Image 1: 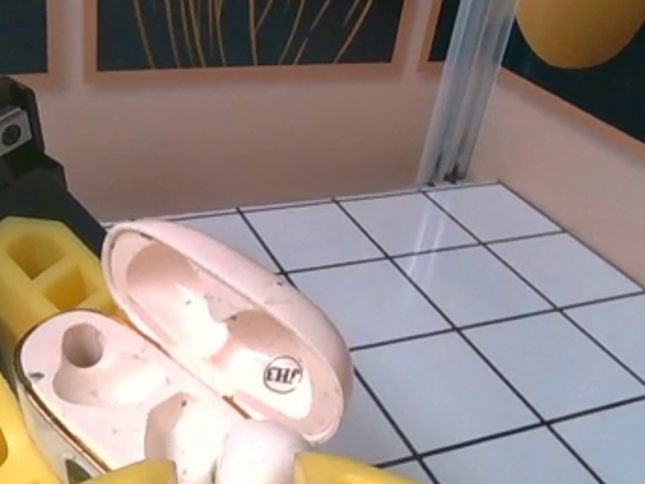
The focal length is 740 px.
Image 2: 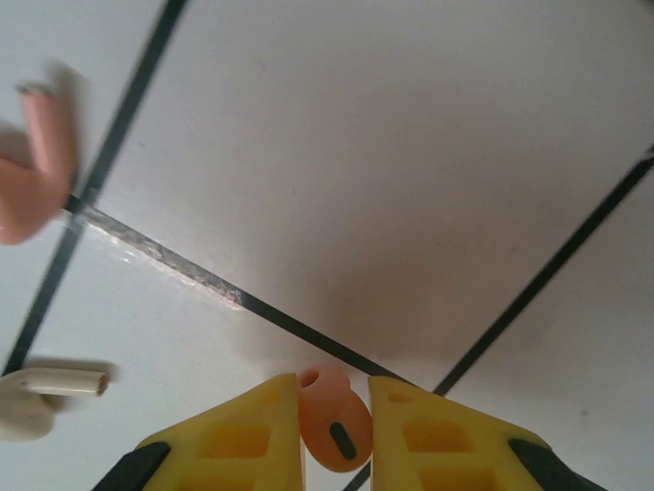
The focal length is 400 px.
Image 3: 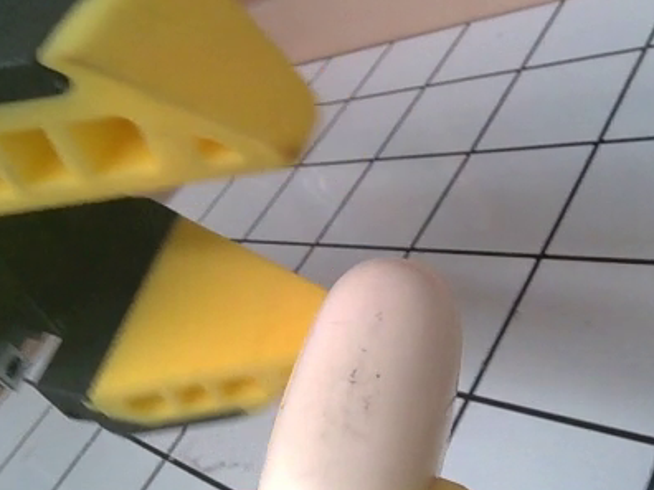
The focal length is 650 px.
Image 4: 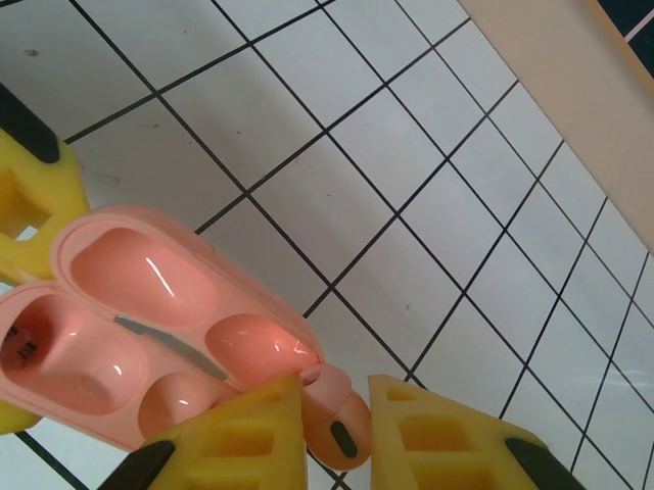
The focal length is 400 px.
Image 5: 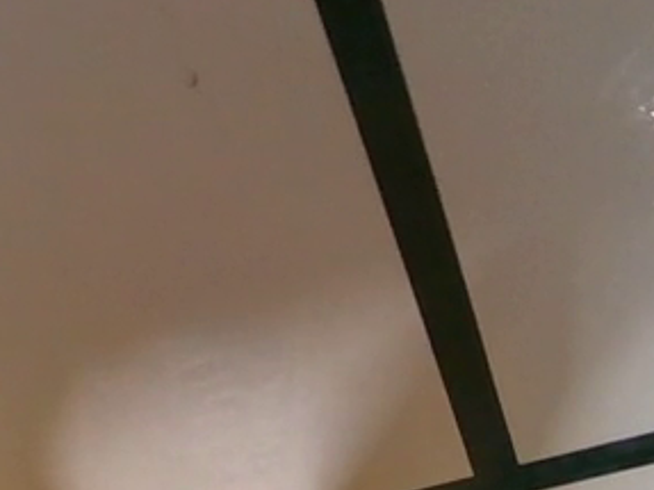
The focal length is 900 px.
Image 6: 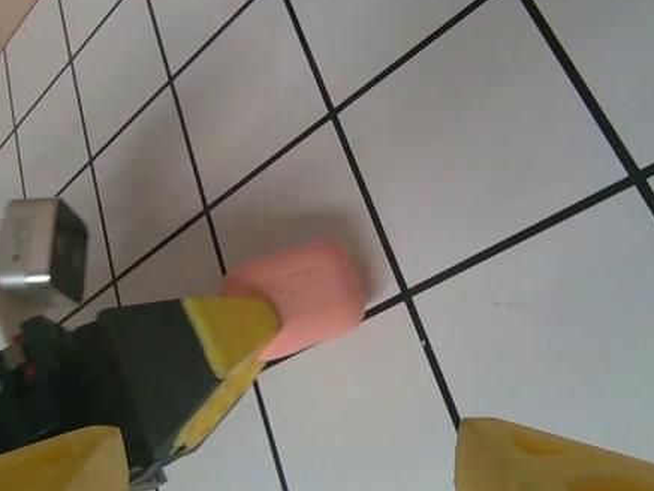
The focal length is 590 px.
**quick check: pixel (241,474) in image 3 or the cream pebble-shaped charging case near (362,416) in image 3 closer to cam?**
The cream pebble-shaped charging case near (362,416) in image 3.

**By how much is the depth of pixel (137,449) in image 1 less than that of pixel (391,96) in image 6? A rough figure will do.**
168 mm.

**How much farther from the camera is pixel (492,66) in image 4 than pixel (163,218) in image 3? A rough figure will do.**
328 mm.

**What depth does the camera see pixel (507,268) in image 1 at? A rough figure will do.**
673 mm.

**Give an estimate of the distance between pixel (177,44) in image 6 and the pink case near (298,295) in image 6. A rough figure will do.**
222 mm.

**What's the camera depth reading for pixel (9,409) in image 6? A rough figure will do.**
195 mm.

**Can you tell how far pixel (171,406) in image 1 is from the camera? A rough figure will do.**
122 mm.

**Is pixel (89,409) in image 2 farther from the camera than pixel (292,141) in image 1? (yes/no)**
No.

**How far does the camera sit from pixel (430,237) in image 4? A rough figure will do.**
385 mm.

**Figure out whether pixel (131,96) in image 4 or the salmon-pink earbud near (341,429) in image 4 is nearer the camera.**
The salmon-pink earbud near (341,429) in image 4.

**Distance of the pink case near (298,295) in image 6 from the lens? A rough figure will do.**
250 mm.

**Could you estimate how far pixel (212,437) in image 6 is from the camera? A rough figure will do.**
326 mm.

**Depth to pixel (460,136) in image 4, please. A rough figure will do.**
441 mm.

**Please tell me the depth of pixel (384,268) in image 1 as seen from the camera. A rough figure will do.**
641 mm.

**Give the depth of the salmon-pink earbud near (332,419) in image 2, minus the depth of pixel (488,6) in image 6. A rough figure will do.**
-177 mm.

